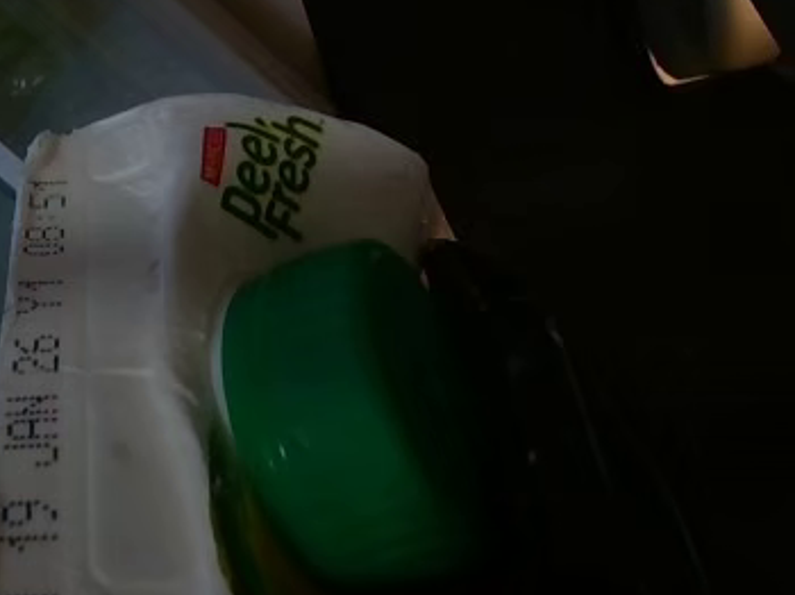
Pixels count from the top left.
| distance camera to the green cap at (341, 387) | 6.9 cm. |
